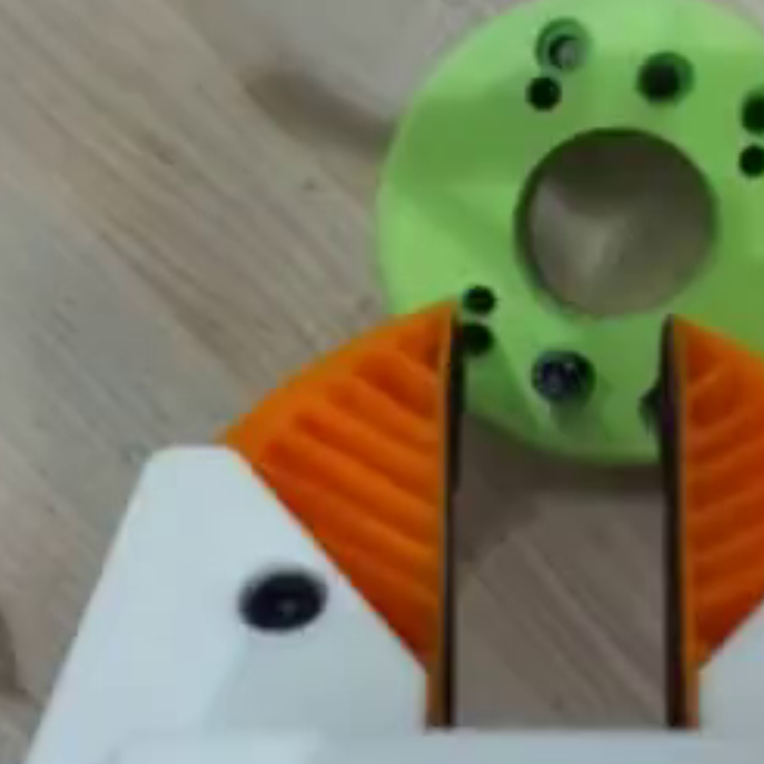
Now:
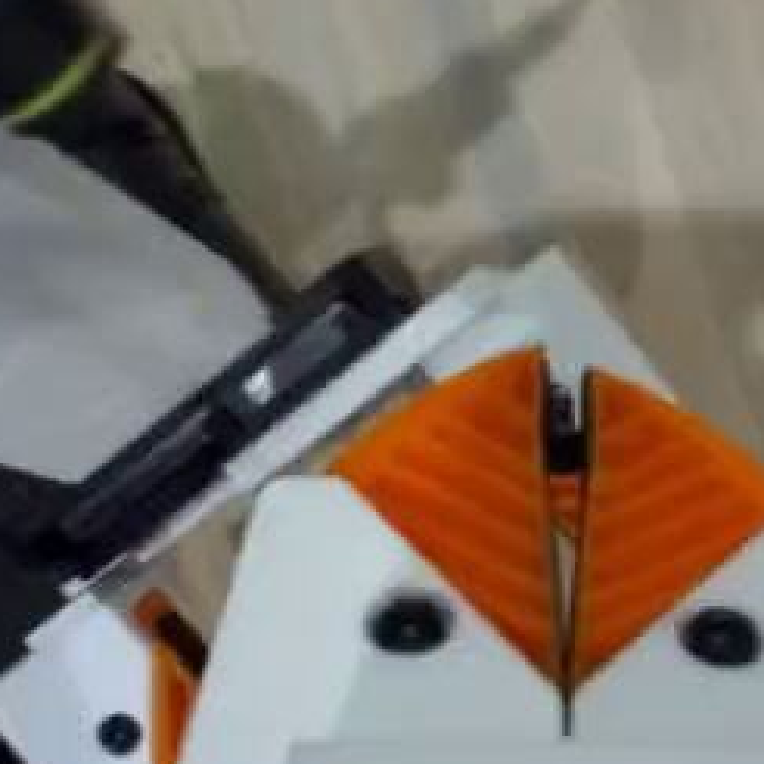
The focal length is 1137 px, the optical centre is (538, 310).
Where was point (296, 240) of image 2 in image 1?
out of view
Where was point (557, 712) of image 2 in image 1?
on the gripper
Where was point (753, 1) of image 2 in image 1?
out of view
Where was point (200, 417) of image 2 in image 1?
out of view
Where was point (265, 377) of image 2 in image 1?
out of view
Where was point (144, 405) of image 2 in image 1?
out of view
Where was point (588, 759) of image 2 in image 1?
on the gripper
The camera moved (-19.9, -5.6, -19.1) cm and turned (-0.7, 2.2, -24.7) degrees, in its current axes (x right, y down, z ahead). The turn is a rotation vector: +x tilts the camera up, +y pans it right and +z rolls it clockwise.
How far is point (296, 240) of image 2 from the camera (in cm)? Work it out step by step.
Match in image 1: out of view, so can't triangulate
Depth by eye ≈ 43.4 cm
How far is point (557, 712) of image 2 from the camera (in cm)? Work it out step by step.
Match in image 1: it moves with the camera, so can't triangulate
Depth by eye ≈ 11.3 cm
